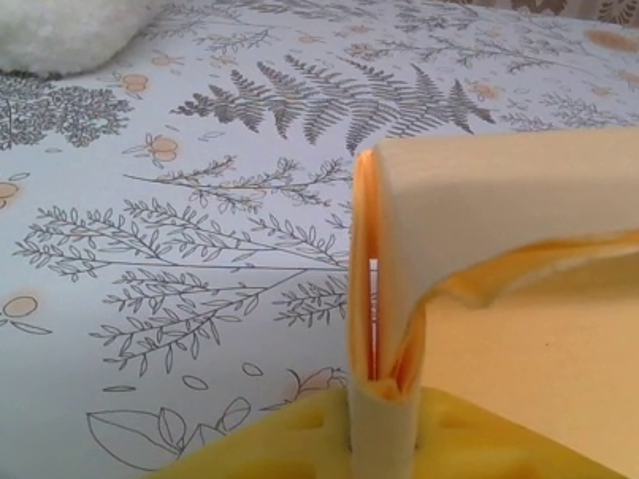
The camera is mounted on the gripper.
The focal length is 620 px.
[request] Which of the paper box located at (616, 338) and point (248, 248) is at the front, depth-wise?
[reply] The paper box located at (616, 338).
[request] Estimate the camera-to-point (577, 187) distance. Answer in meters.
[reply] 0.062 m.
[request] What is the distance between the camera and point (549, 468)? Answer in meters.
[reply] 0.068 m.
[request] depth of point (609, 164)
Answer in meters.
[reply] 0.067 m.
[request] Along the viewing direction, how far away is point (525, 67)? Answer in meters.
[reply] 0.368 m.
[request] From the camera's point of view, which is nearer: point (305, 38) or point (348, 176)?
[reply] Point (348, 176).
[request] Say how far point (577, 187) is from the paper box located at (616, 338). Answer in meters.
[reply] 0.044 m.
